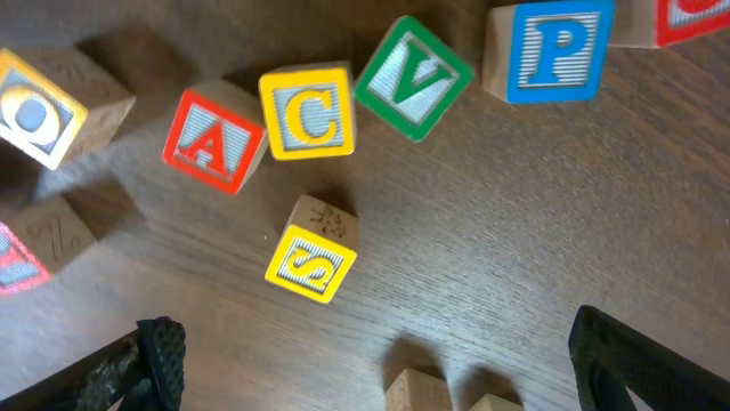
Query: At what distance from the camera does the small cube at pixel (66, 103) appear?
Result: approximately 12.7 centimeters
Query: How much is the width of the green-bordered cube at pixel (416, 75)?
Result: approximately 3.0 centimeters
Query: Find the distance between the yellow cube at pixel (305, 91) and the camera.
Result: approximately 12.5 centimeters
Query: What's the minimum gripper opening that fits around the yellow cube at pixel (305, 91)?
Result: approximately 3.0 centimeters
